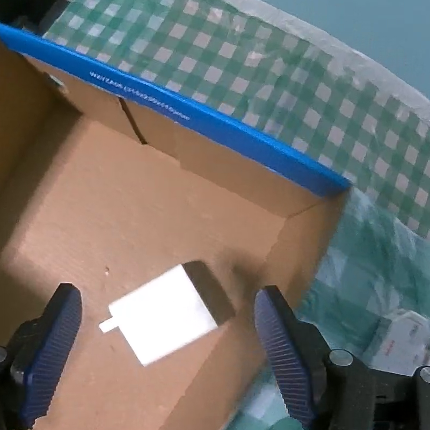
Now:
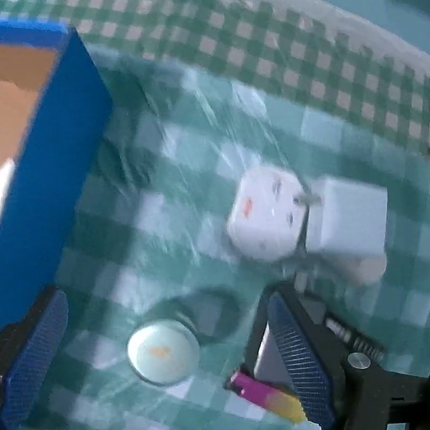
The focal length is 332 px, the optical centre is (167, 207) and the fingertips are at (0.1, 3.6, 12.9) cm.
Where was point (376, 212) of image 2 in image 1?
out of view
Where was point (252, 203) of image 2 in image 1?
[393, 344]
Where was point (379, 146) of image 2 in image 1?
out of view
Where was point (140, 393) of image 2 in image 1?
out of view
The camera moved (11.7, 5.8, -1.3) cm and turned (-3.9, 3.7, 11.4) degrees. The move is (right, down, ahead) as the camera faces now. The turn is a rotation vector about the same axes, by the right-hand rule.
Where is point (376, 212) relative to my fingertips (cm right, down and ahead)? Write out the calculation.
Same point in image 1: out of view, so can't triangulate
Depth by eye ≈ 18.3 cm
Right of the camera ≈ 13.4 cm
Down from the camera ≈ 0.3 cm
From the fingertips = (right, down, depth) - fingertips = (13.4, 0.3, 18.3) - (0.1, 3.6, 12.9) = (13.3, -3.3, 5.4) cm
Between the fingers? no
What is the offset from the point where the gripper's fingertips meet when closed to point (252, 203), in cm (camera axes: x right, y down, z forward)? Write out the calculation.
Same point in image 1: (393, 344)
Lens distortion: too large to triangulate
Depth by eye ≈ 22.1 cm
Right of the camera = (x - centre x) · depth / focal length = (252 - 167) · 22.1 / 332 = 5.7 cm
Down from the camera = (y - centre y) · depth / focal length = (203 - 207) · 22.1 / 332 = -0.3 cm
From the fingertips = (right, down, depth) - fingertips = (5.7, -0.3, 22.1) - (0.1, 3.6, 12.9) = (5.6, -3.9, 9.2) cm
Between the fingers? no
